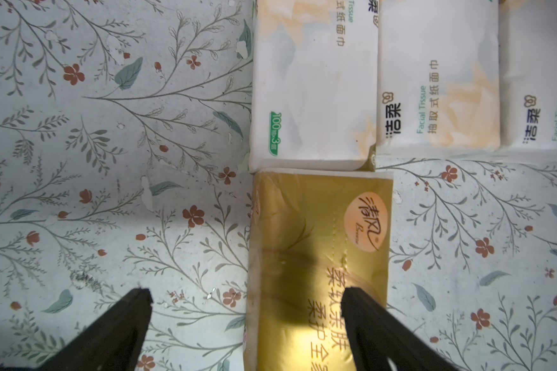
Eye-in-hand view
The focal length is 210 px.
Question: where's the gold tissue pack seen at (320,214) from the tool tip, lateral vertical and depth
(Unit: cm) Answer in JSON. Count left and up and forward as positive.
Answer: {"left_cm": -3.8, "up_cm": 1.8, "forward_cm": 3.5}

